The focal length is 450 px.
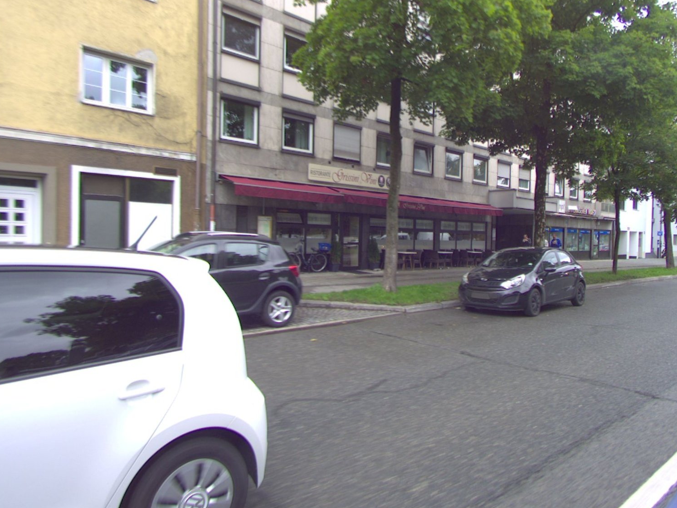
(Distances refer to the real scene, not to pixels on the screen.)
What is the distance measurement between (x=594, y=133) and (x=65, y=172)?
17.3m

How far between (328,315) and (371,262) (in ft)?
30.3

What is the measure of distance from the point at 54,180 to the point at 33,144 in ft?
2.95

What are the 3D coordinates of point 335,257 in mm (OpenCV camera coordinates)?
(-88, 131, 16923)

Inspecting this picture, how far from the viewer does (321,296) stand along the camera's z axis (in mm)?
10560

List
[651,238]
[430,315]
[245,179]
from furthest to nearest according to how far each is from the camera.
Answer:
[651,238] → [245,179] → [430,315]

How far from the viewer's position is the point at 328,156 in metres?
16.9

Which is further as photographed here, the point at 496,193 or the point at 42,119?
the point at 496,193

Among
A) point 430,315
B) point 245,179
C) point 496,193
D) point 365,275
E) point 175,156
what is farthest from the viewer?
point 496,193

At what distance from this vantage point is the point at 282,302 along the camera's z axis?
8.05 m

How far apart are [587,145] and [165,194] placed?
1614cm

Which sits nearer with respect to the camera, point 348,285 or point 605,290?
point 348,285

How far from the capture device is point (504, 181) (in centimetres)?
2499

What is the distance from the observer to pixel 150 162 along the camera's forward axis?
12.9 meters

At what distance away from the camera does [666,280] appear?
1944 cm

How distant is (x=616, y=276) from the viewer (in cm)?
1820

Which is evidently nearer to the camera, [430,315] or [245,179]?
[430,315]

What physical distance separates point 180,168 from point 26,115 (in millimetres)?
3796

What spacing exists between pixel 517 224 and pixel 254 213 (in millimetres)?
19097

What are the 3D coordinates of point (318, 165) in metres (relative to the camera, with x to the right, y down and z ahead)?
(-0.72, -3.14, 16.51)

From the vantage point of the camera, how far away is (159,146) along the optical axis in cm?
1300

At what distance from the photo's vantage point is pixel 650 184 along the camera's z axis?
1816 cm

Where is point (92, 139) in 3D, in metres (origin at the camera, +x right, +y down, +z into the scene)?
(-6.40, -2.86, 11.90)
